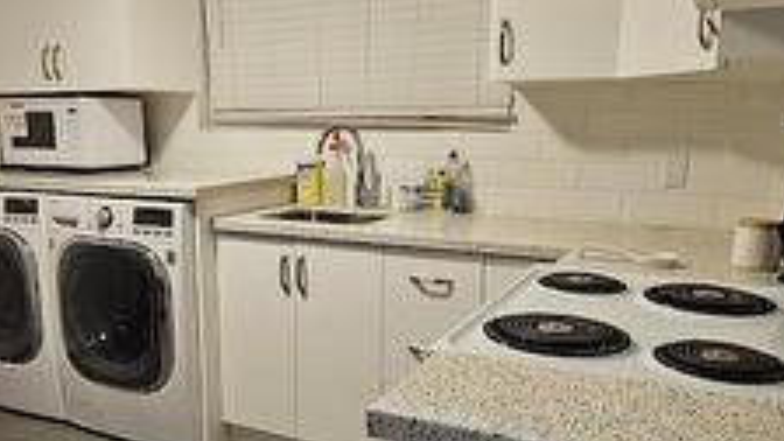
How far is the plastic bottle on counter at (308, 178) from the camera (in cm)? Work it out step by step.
Opposite edges: (310, 157), (310, 207)
True size ≈ 21.3 cm
Apparent size = 207 - 157 = 50 px
Focal length ≈ 700 px
Depth = focal length · true size / apparent size = 700 · 21.3 / 50 = 298.2 cm
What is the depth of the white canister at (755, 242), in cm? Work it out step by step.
Opposite edges: (755, 216), (755, 275)
True size ≈ 14.2 cm
Apparent size = 275 - 216 = 59 px
Depth = focal length · true size / apparent size = 700 · 14.2 / 59 = 168.5 cm
